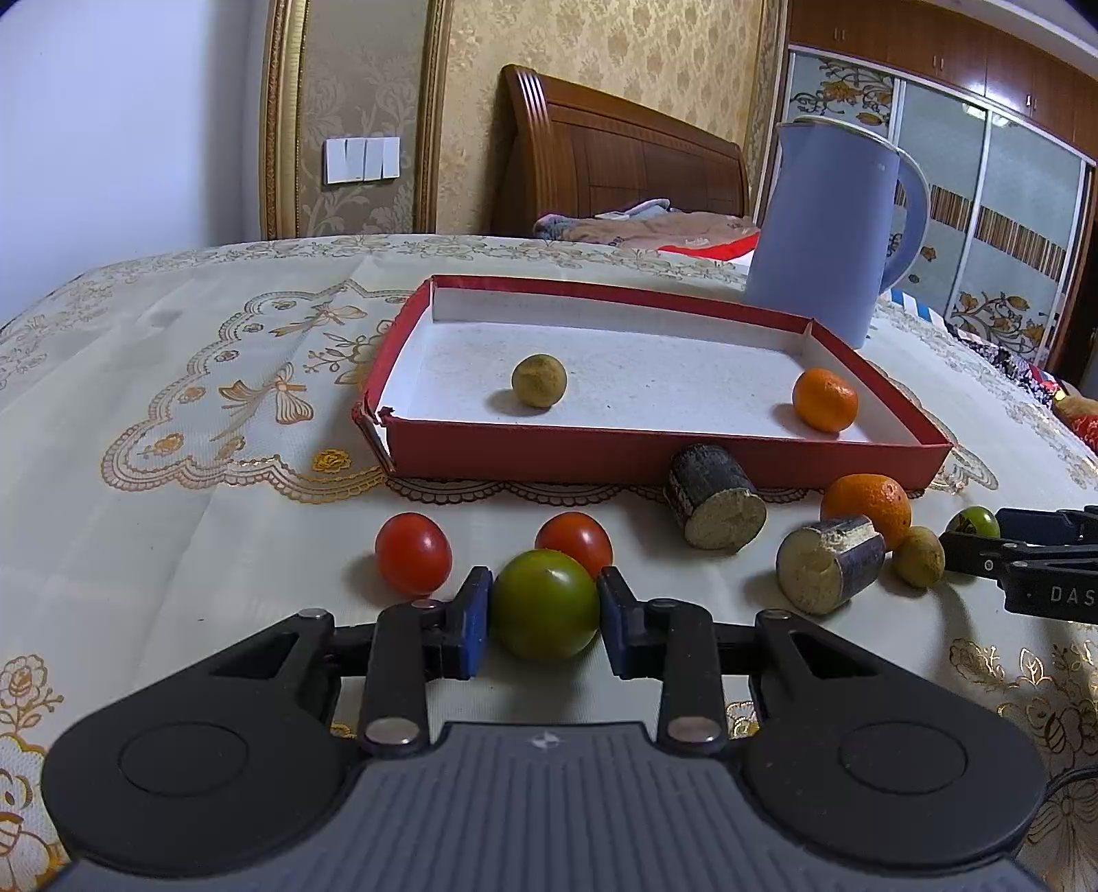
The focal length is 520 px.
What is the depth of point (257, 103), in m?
0.61
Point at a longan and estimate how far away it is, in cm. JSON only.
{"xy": [539, 381], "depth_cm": 25.9}
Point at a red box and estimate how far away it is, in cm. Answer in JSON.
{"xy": [659, 457], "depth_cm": 21.0}
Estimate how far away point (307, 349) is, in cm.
29.6
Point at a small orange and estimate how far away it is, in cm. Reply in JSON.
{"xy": [825, 400], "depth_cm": 27.5}
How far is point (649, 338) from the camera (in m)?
0.37
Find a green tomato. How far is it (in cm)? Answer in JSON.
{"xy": [544, 608], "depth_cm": 13.0}
